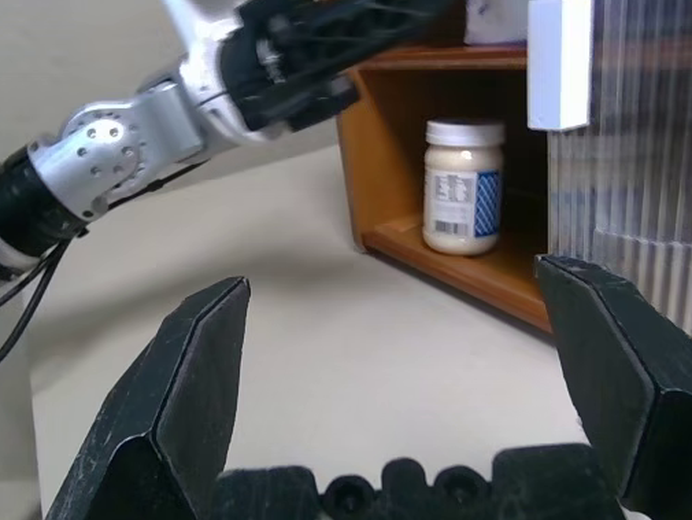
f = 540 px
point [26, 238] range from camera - 30 centimeters
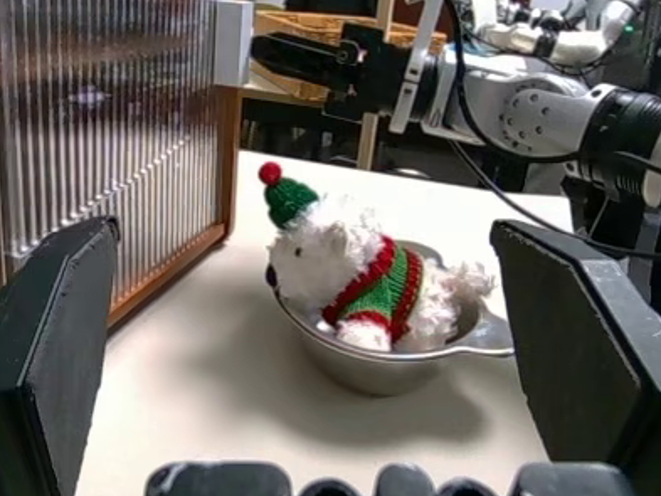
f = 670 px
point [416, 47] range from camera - 44 centimeters
